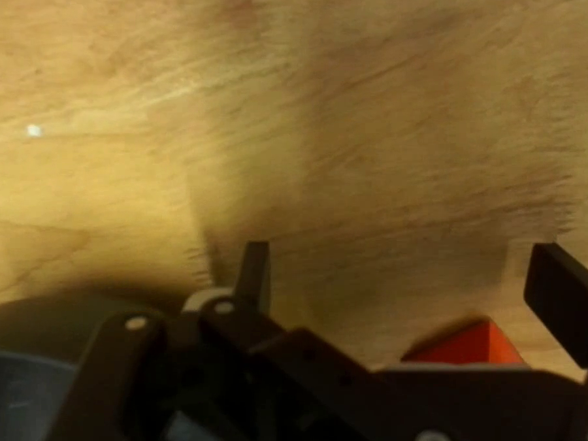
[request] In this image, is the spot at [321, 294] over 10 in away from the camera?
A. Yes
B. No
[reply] B. No
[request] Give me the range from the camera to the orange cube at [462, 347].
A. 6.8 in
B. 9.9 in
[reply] A. 6.8 in
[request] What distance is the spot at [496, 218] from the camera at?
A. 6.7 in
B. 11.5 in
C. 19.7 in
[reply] A. 6.7 in
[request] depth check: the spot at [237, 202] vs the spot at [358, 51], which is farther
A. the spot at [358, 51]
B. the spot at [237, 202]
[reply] B. the spot at [237, 202]
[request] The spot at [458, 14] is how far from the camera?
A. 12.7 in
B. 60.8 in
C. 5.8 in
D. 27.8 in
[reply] C. 5.8 in
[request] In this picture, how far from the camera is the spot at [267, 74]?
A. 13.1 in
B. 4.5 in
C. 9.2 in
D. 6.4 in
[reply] D. 6.4 in
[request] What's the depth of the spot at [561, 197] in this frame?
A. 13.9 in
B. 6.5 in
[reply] B. 6.5 in
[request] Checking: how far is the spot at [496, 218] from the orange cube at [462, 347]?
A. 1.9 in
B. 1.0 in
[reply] A. 1.9 in
